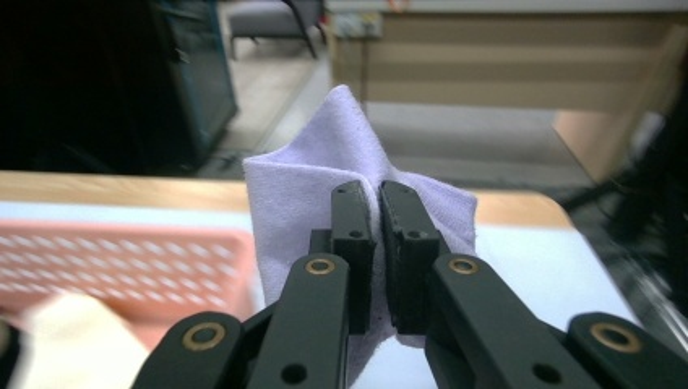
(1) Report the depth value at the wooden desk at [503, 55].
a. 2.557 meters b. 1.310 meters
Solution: b. 1.310 meters
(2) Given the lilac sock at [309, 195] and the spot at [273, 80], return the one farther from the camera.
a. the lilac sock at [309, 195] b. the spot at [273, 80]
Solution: b. the spot at [273, 80]
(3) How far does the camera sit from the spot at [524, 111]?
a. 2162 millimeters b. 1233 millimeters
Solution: a. 2162 millimeters
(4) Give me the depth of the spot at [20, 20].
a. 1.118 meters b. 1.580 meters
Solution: a. 1.118 meters
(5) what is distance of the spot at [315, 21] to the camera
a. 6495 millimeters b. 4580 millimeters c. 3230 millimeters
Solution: c. 3230 millimeters
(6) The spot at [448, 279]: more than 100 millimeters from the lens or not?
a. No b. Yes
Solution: a. No
